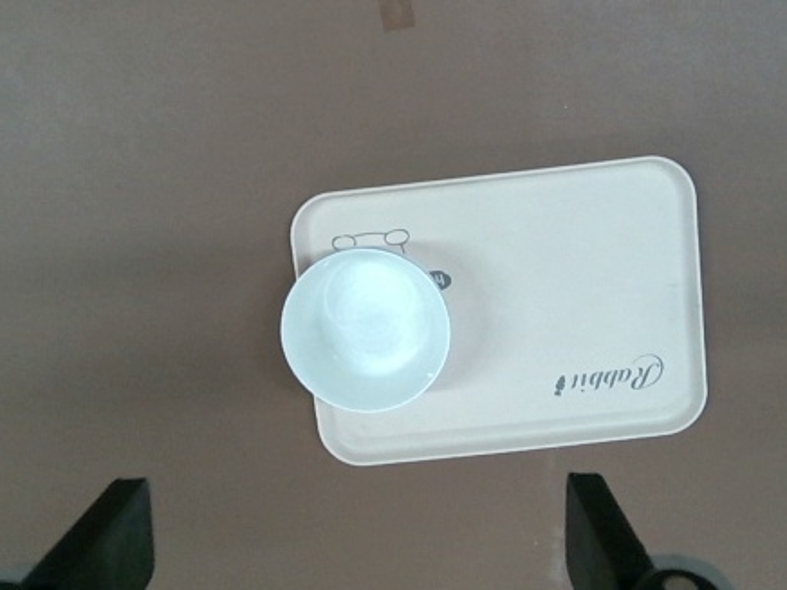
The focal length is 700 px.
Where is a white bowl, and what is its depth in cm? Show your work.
Position in the image: (367, 314)
Opposite edges: (282, 330), (450, 330)
Apparent size = 450 - 282 = 168 px
Physical size ≈ 11.8 cm
Distance from the camera = focal length × physical size / apparent size = 700 × 11.8 / 168 = 49.2 cm
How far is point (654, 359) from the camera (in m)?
0.543
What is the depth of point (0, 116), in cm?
52.9
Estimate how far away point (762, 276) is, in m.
0.534
